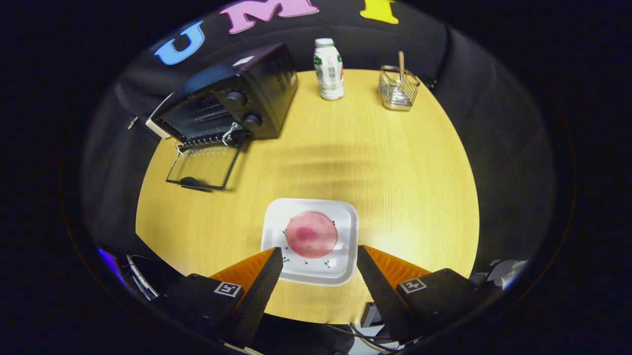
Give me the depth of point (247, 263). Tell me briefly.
Somewhere near 10.5 centimetres.
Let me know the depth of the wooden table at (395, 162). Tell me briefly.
The wooden table at (395, 162) sits about 26.8 centimetres away.
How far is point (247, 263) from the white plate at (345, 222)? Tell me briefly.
Roughly 17.2 centimetres in a straight line.
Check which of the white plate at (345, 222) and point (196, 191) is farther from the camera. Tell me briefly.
Point (196, 191) is deeper.
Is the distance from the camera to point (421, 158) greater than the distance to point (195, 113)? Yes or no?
no
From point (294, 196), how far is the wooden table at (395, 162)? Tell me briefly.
Looks like 19.3 centimetres.
